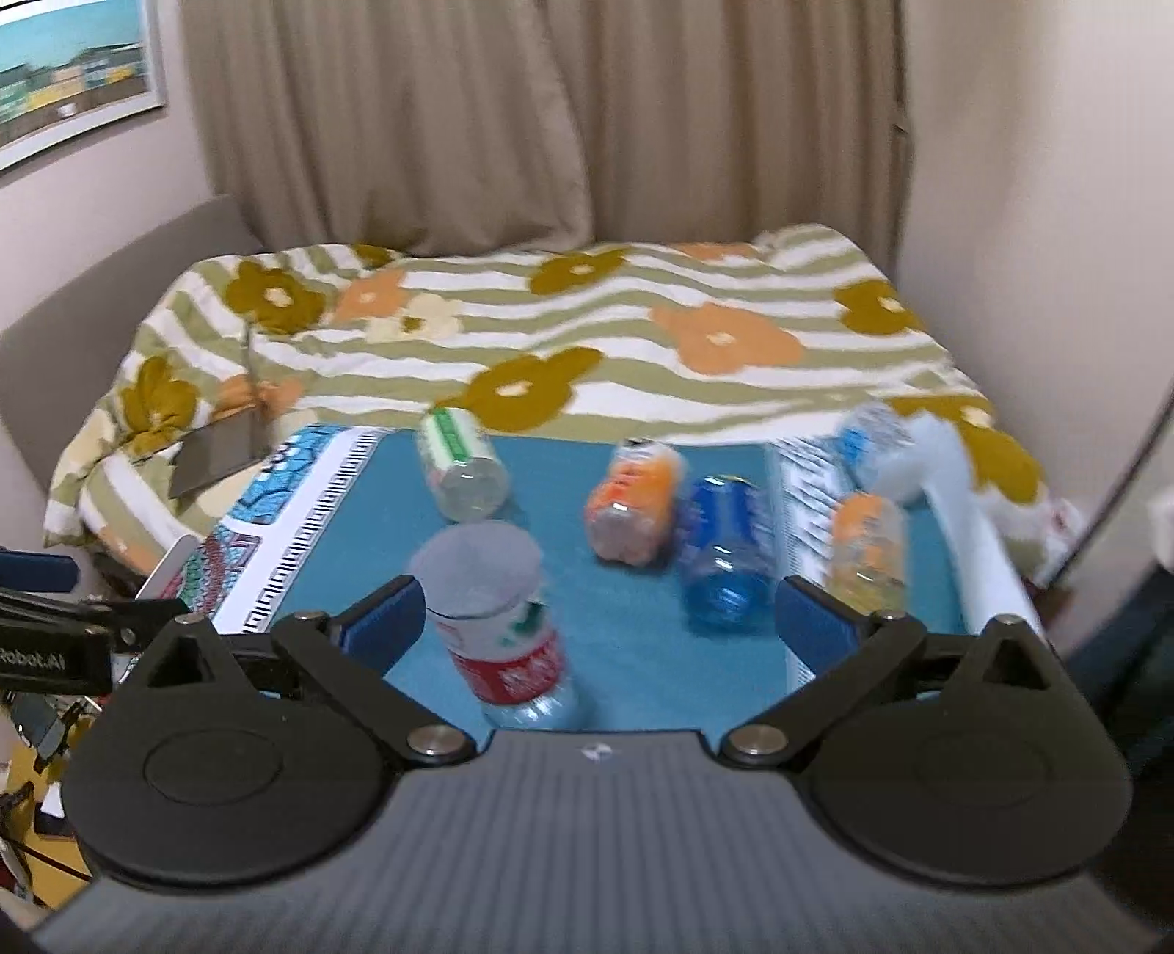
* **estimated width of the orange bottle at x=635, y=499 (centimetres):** 6.1
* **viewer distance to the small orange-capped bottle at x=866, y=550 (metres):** 0.312
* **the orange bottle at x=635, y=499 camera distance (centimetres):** 37.3
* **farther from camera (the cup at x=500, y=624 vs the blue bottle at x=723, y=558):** blue bottle
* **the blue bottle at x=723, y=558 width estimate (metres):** 0.055
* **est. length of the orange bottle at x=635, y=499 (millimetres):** 93
